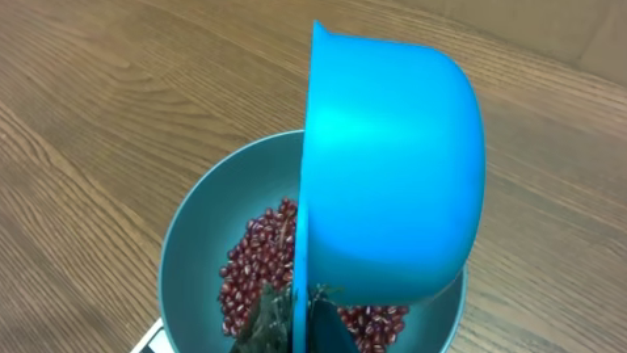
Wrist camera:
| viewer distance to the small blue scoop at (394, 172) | 3.7 in. |
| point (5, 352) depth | 12.6 in. |
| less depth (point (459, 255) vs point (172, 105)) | Point (459, 255). |
